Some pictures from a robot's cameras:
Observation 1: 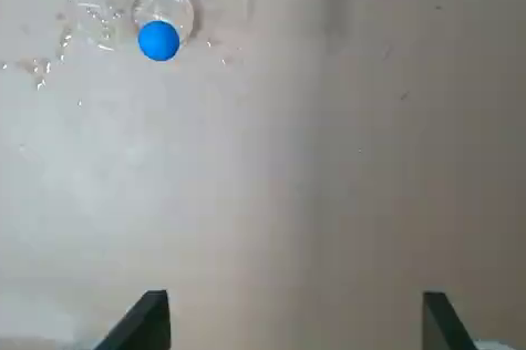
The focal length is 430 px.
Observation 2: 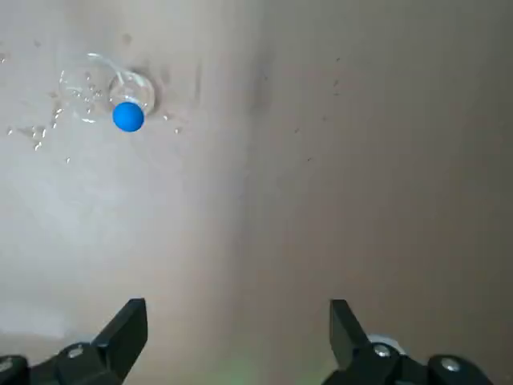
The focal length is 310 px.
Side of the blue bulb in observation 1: left.
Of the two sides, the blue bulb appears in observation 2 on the left.
